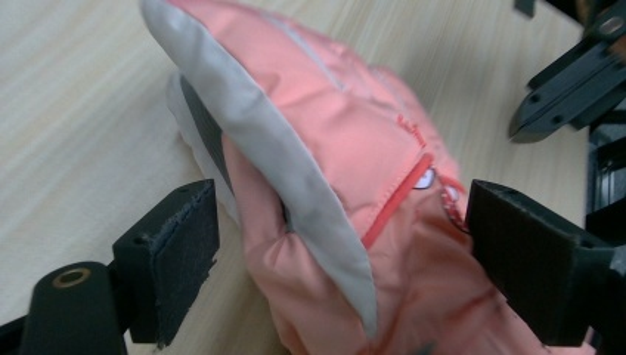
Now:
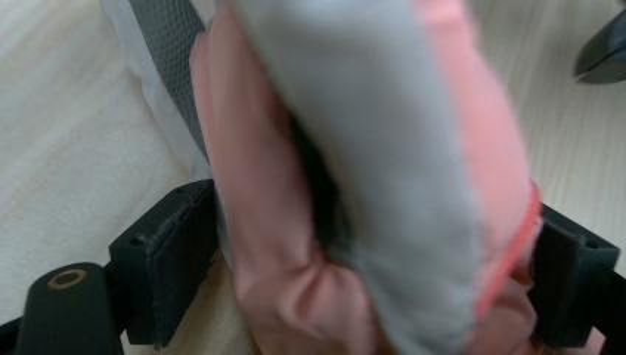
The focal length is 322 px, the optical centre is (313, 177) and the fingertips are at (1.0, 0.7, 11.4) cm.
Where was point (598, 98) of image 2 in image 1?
[542, 149]
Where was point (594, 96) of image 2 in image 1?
[540, 145]
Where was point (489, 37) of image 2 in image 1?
[447, 103]
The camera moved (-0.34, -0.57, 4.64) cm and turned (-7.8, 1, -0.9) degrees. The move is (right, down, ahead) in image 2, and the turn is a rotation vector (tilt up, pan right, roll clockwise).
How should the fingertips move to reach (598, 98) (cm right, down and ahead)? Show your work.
Match in image 1: (542, 149)
Lens distortion: small
With the camera's turn undone = (542, 149) rotated by (7.8, -1, 0.9) degrees = (539, 108)
Disparity in x = 539 - 598 = -59 px
Pixels from centre = 539 - 313 = 226 px
Depth = (focal length × move right - pixels from centre × move ahead) / disparity = (322 × (-0.34) - 226 × 4.64) / (-59) = (-109.48 - 1048.64) / (-59) = -1158.12 / (-59) = 19.6 cm
Right of the camera ≈ 17.6 cm
Down from the camera ≈ -4.9 cm
Offset = (right, down, depth) - fingertips = (17.6, -4.9, 19.6) - (1.0, 0.7, 11.4) = (16.6, -5.6, 8.2) cm
Between the fingers? no
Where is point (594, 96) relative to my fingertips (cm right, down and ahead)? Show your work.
Match in image 1: (540, 145)
Lens distortion: small
With the camera's turn undone = (540, 145) rotated by (7.8, -1, 0.9) degrees = (537, 104)
Disparity in x = 537 - 594 = -57 px
Pixels from centre = 537 - 313 = 224 px
Depth = (focal length × move right - pixels from centre × move ahead) / disparity = (322 × (-0.34) - 224 × 4.64) / (-57) = (-109.48 - 1039.36) / (-57) = -1148.84 / (-57) = 20.2 cm
Right of the camera ≈ 17.9 cm
Down from the camera ≈ -5.1 cm
Offset = (right, down, depth) - fingertips = (17.9, -5.1, 20.2) - (1.0, 0.7, 11.4) = (16.9, -5.8, 8.8) cm
Between the fingers? no
